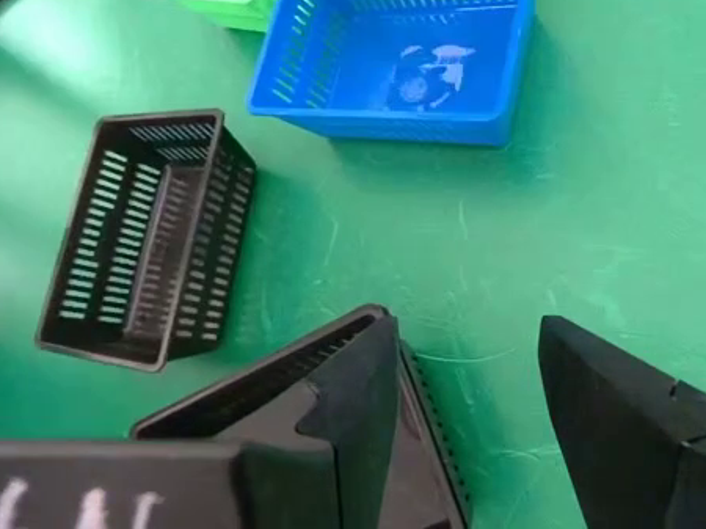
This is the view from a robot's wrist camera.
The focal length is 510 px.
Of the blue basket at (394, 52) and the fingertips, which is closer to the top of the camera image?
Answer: The blue basket at (394, 52).
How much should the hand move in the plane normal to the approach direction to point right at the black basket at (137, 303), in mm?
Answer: 210 mm left, 104 mm down.
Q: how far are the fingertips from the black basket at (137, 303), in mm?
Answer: Approximately 324 mm.
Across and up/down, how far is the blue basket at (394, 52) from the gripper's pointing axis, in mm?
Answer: 28 mm left, 60 mm up.
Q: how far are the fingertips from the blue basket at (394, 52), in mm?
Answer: Approximately 260 mm.
